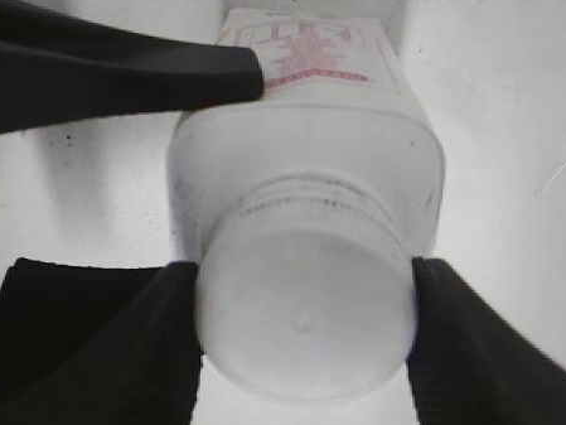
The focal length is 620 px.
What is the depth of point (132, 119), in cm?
21.5
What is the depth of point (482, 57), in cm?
20.0
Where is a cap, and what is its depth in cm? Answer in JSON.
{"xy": [304, 319], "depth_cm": 10.2}
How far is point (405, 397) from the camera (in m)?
0.27
